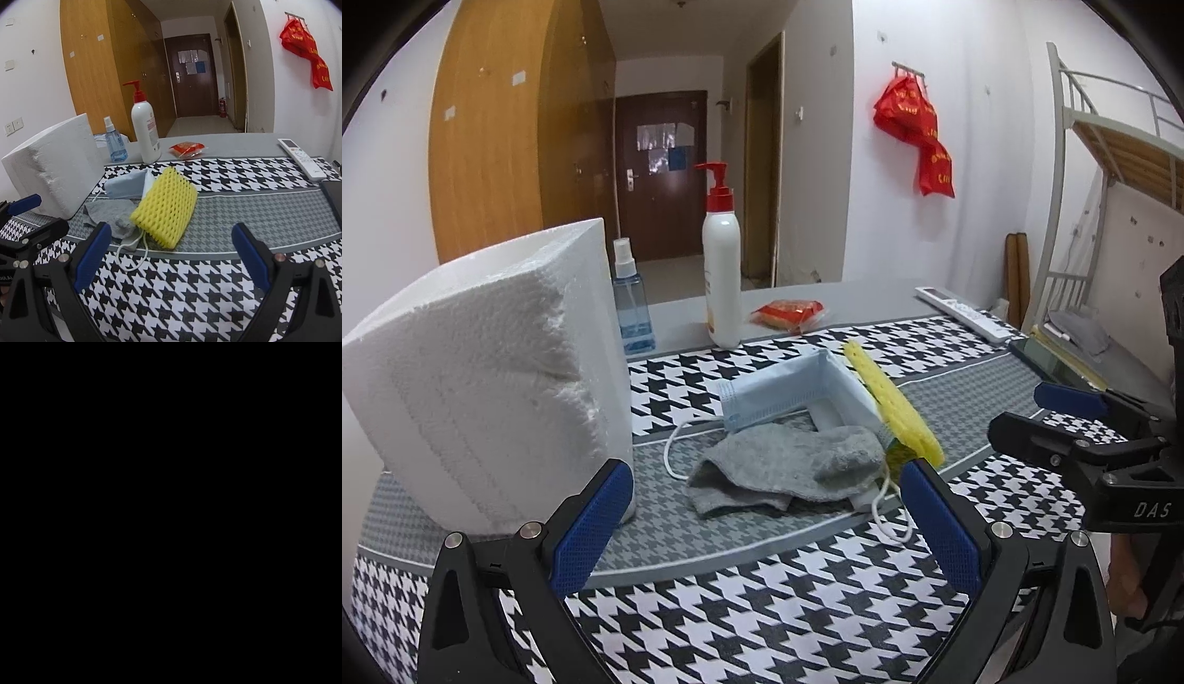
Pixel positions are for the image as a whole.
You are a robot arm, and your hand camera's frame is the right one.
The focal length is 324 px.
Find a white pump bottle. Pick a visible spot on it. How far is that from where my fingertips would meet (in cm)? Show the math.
Where the fingertips would meet: at (764, 450), depth ≈ 13.1 cm
White pump bottle: at (721, 279), depth ≈ 31.4 cm
Forward = object depth − fingertip depth = 31.4 − 13.1 = 18.3 cm
Right of the fingertips ≈ -4.4 cm
Down from the fingertips ≈ -12.1 cm
Total distance = √(forward² + right² + down²) = √(18.3² + (-4.4)² + (-12.1)²) = 22.4 cm
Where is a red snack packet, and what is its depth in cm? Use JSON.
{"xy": [790, 314], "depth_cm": 38.9}
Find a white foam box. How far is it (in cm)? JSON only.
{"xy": [490, 369], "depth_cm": 9.7}
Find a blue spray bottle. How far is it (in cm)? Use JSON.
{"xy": [632, 305], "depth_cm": 32.7}
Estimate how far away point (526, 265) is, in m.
0.09
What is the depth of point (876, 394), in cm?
21.0
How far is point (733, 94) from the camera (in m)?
2.32
